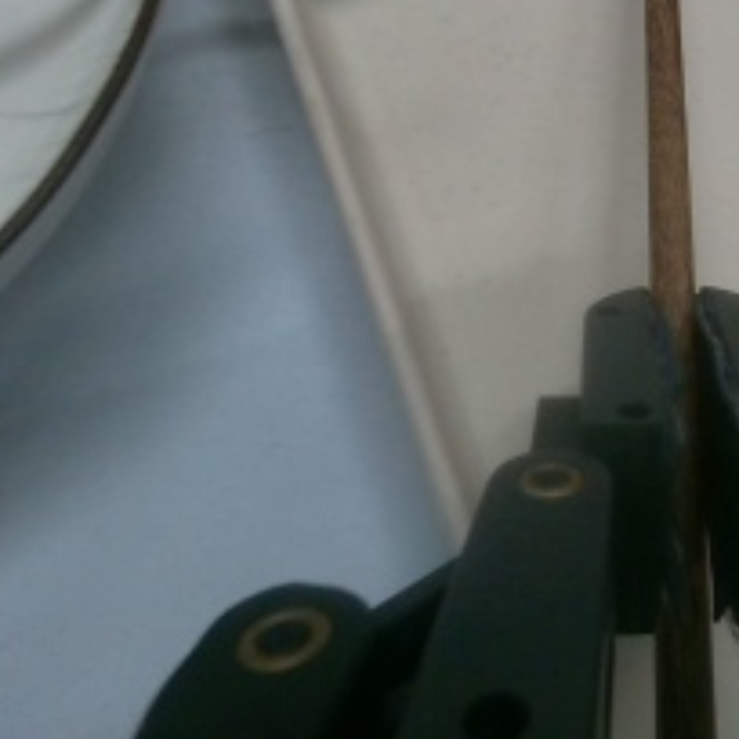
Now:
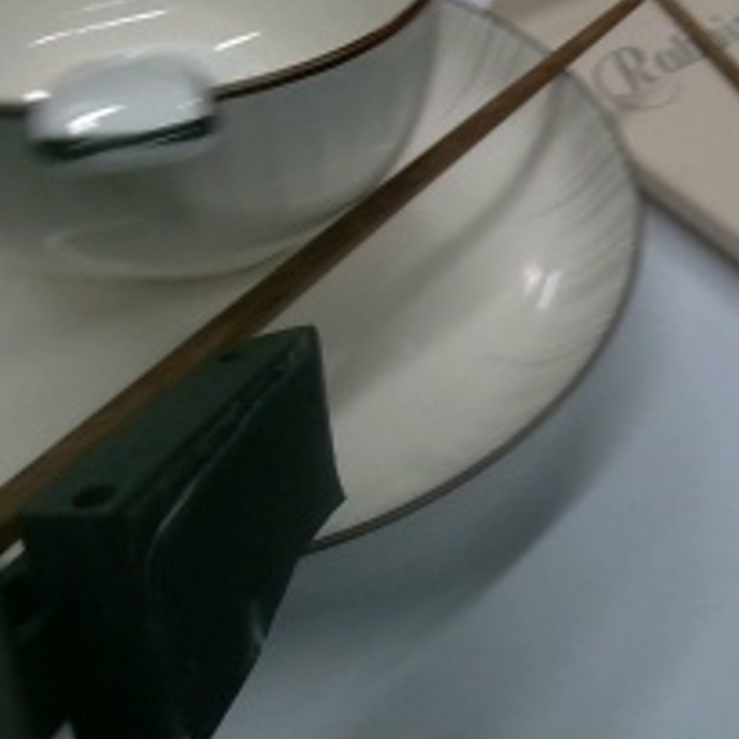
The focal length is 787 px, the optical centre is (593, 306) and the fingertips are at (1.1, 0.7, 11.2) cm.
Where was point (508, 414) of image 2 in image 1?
out of view
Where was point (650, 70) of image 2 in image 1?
out of view
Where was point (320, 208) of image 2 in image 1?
out of view
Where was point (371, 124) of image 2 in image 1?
out of view
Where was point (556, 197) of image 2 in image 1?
[63, 96]
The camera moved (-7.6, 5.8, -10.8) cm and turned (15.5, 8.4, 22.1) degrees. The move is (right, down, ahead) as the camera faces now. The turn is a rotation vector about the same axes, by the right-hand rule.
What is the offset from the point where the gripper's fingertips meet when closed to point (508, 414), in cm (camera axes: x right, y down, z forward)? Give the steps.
Same point in image 1: out of view, so can't triangulate
Depth ≈ 15.0 cm
Right of the camera = (x - centre x) * depth / focal length = (508 - 593) * 15.0 / 787 = -1.6 cm
Down from the camera = (y - centre y) * depth / focal length = (414 - 306) * 15.0 / 787 = 2.1 cm
Offset = (right, down, depth) - fingertips = (-1.6, 2.1, 15.0) - (1.1, 0.7, 11.2) = (-2.7, 1.4, 3.8) cm
Between the fingers? no
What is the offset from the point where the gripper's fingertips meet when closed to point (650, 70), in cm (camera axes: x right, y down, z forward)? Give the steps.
Same point in image 1: out of view, so can't triangulate
Depth ≈ 27.0 cm
Right of the camera = (x - centre x) * depth / focal length = (650 - 593) * 27.0 / 787 = 2.0 cm
Down from the camera = (y - centre y) * depth / focal length = (70 - 306) * 27.0 / 787 = -8.1 cm
Offset = (right, down, depth) - fingertips = (2.0, -8.1, 27.0) - (1.1, 0.7, 11.2) = (0.9, -8.8, 15.8) cm
Between the fingers? no
